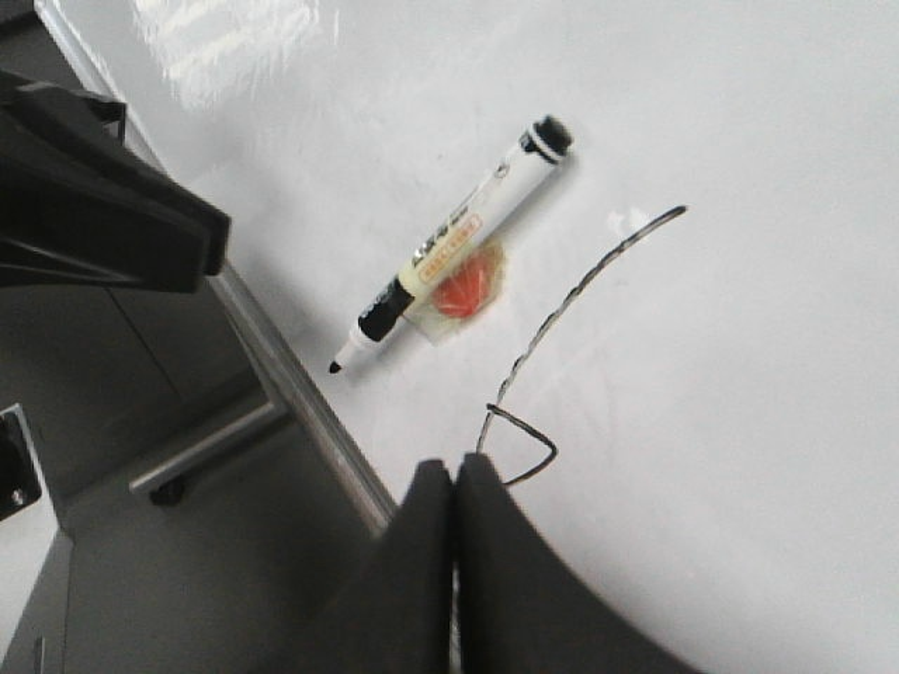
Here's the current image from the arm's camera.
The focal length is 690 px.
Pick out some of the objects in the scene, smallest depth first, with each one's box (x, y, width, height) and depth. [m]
- white marker pen: [329, 117, 243, 257]; 0.245 m
- red candy in wrapper: [431, 246, 72, 73]; 0.279 m

